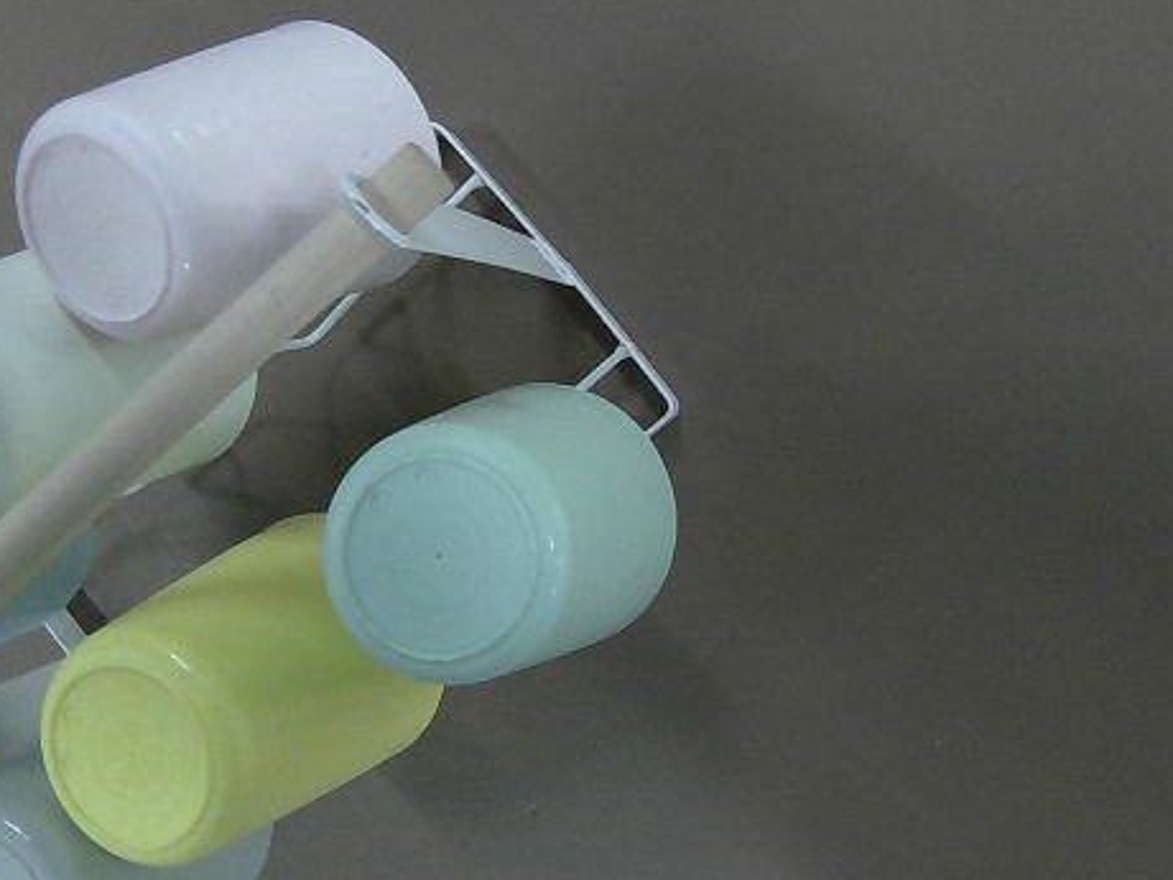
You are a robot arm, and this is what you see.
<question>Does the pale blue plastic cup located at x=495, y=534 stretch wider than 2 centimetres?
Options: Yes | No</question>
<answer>Yes</answer>
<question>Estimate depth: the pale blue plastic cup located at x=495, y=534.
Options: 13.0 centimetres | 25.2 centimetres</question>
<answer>25.2 centimetres</answer>
